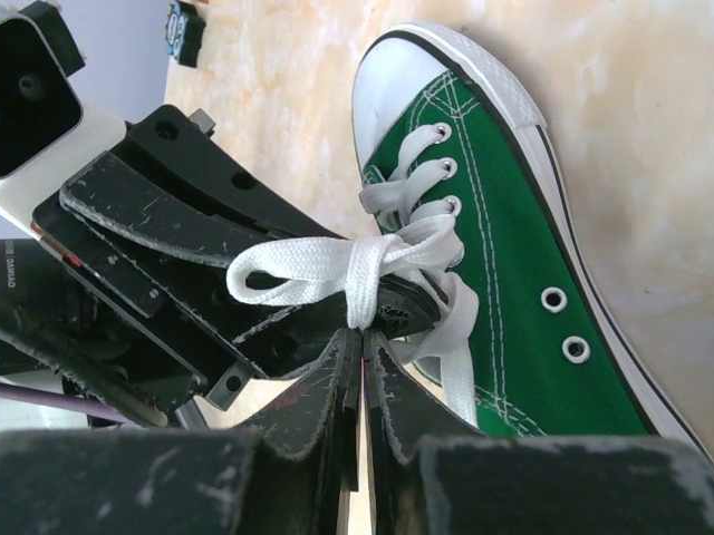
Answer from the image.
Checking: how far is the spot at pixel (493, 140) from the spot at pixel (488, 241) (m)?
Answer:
0.04
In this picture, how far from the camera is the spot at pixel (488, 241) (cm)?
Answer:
16
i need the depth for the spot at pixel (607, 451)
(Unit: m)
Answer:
0.03
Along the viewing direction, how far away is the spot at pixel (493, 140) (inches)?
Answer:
7
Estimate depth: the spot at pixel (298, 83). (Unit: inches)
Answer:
14
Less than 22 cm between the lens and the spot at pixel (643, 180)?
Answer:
Yes.
